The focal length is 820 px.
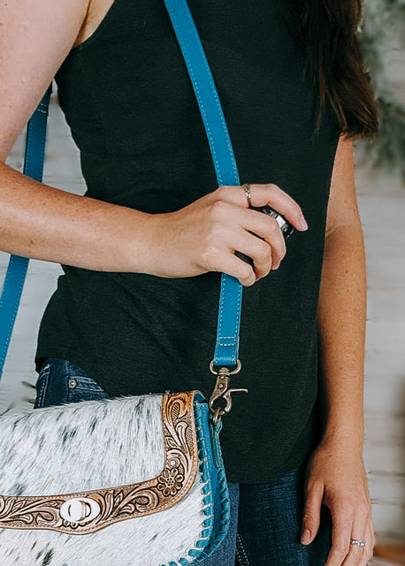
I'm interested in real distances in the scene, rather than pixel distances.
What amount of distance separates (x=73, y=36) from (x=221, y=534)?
38cm

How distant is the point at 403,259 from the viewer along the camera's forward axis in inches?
77.4

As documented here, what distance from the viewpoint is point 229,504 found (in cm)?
56

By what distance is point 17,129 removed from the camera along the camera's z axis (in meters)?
0.59

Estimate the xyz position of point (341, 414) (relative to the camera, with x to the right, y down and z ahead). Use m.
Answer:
(0.13, 0.13, 0.79)

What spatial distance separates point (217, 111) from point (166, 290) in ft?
0.47

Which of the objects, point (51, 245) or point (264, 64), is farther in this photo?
point (264, 64)

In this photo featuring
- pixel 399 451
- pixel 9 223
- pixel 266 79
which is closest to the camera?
pixel 9 223

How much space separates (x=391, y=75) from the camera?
1939 mm

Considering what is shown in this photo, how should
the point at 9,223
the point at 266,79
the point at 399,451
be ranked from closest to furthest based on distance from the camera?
1. the point at 9,223
2. the point at 266,79
3. the point at 399,451

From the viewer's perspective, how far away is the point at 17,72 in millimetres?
582

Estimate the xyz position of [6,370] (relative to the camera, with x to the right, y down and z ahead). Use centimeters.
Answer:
(-48, 21, 198)

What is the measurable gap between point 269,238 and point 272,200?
3 centimetres

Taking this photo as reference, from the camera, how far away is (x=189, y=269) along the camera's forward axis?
1.86 feet

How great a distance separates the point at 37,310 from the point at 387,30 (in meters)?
1.05

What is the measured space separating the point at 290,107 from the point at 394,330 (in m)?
1.36

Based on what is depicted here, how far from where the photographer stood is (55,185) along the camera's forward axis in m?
1.97

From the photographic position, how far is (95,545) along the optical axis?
563 millimetres

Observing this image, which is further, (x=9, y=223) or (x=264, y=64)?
(x=264, y=64)

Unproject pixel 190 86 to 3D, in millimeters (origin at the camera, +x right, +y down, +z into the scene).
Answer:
(-9, -150, 631)

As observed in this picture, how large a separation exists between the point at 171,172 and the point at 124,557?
0.29 m

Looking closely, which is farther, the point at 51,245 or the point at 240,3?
the point at 240,3

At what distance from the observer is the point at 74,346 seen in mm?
659
